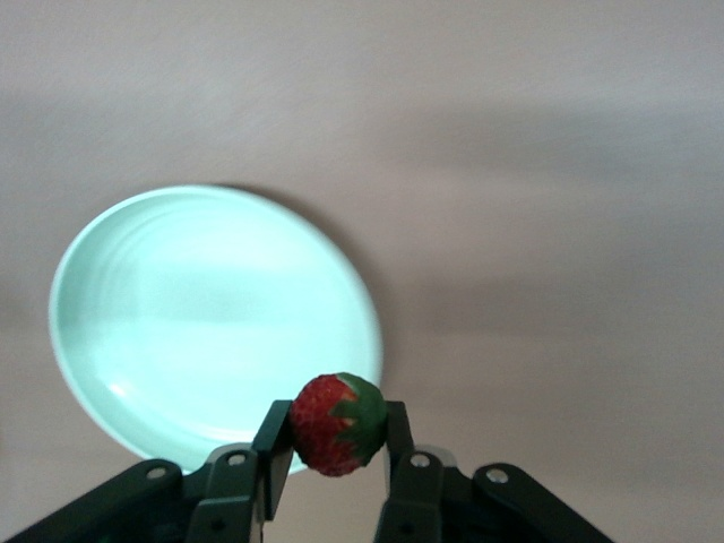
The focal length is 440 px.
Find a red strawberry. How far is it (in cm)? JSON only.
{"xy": [337, 424], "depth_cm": 13.2}
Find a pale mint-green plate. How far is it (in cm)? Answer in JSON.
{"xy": [216, 318], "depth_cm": 27.8}
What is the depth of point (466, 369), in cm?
28.6
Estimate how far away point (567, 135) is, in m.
0.23
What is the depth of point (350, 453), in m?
0.13
